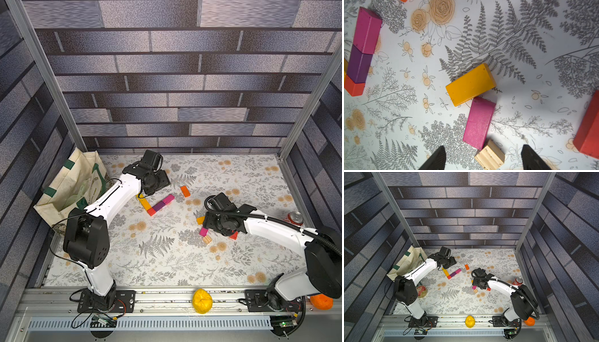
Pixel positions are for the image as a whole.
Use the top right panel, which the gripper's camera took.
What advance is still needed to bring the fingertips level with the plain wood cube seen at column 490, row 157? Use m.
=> 0.026 m.
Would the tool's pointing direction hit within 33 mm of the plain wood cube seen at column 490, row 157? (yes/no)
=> No.
